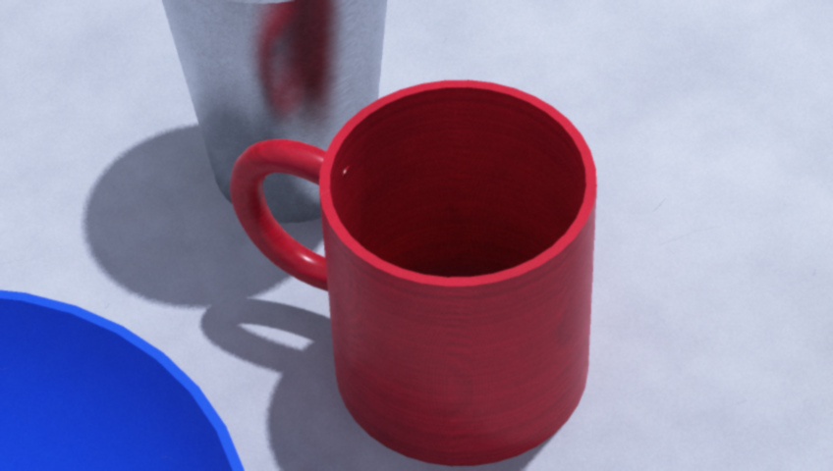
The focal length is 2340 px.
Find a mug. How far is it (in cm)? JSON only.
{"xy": [446, 217], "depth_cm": 72.4}
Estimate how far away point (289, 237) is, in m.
0.72
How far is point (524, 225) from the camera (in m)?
0.72
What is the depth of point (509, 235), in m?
0.73
